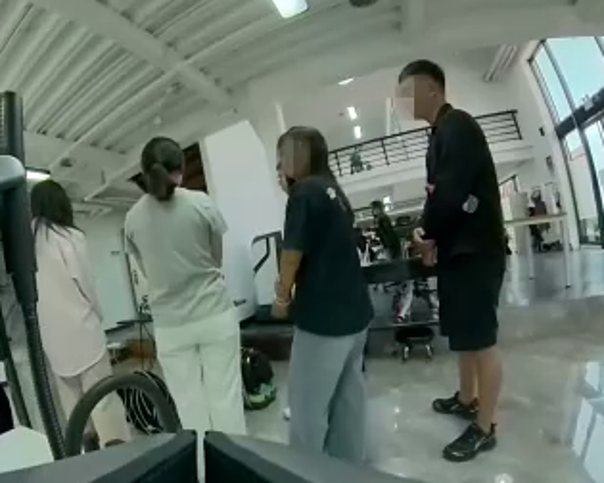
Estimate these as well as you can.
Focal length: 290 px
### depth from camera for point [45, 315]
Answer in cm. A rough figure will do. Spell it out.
Eighty-one centimetres.

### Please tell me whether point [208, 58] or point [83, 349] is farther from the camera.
Point [208, 58].

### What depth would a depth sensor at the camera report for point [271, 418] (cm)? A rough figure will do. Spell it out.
One hundred sixty-three centimetres.

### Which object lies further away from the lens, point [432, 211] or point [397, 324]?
Point [397, 324].

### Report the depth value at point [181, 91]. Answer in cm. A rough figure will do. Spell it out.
Two hundred fifty-seven centimetres.

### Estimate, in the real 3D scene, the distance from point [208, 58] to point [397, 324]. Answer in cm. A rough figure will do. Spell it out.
Two hundred sixty-eight centimetres.

